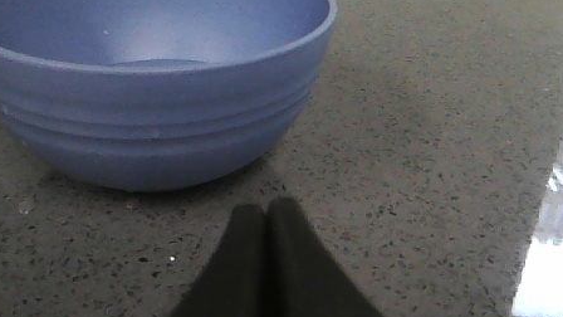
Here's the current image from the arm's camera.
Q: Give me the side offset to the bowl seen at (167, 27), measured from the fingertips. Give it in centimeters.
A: left 5 cm
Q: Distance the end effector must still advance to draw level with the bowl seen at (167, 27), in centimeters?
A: 22 cm
